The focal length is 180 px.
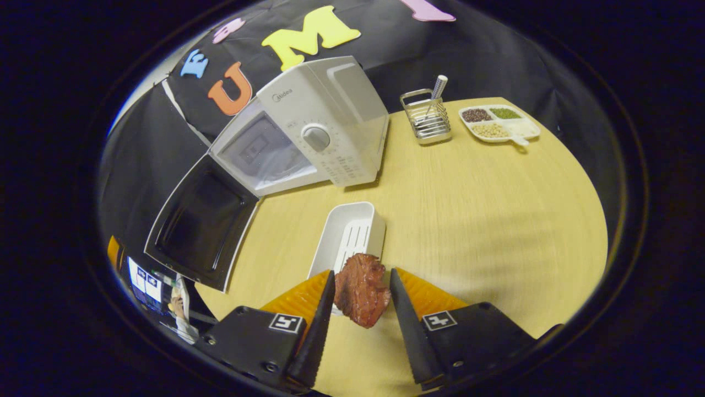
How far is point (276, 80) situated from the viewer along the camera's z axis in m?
0.154

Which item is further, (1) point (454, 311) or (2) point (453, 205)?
(2) point (453, 205)

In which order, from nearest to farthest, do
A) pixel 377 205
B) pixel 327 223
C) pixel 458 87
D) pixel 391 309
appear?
pixel 391 309 → pixel 327 223 → pixel 377 205 → pixel 458 87

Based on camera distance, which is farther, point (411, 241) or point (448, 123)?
point (448, 123)

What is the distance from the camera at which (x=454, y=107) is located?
35.9 cm

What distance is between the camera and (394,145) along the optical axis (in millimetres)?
365

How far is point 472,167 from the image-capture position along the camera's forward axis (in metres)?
0.229

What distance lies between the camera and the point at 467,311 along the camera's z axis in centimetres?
6.0

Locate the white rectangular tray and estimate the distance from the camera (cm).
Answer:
(349,234), 24.4 cm

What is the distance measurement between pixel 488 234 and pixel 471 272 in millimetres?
56

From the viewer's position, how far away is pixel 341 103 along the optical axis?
20.4 cm

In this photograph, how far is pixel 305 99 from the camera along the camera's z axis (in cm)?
18.1

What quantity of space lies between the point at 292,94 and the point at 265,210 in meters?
0.364

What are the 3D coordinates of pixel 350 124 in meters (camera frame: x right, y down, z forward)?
(-0.006, -0.127, 0.227)

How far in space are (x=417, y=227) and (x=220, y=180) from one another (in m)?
0.486

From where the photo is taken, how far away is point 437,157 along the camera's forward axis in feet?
0.921

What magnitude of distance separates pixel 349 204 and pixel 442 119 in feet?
0.854

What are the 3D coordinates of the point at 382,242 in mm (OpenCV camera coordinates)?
(35, 55, 215)
